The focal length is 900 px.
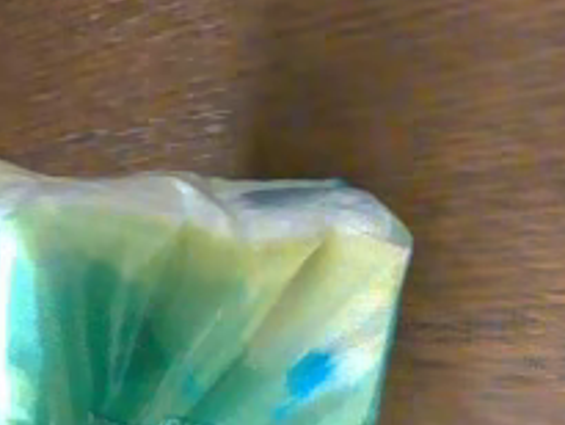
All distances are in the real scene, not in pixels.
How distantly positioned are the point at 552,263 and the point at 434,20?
0.030 meters

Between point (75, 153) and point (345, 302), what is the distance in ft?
0.161

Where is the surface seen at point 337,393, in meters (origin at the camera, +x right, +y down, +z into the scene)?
(0.006, 0.021, 0.111)

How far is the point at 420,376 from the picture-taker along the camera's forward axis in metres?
0.118

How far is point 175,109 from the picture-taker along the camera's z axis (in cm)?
12.4

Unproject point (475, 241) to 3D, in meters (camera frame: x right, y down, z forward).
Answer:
(0.021, 0.003, 0.112)

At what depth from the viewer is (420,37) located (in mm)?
109

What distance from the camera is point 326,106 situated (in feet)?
0.378

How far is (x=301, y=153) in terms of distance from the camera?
0.118 meters

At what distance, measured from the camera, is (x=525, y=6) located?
0.104 metres

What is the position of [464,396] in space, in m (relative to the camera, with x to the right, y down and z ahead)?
(0.021, 0.022, 0.116)

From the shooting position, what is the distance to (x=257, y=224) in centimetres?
10.3

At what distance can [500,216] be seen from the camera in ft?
0.361

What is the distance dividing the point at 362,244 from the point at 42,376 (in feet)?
0.132

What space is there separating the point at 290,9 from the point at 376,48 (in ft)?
0.039

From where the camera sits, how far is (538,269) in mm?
110

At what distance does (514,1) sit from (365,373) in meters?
0.045
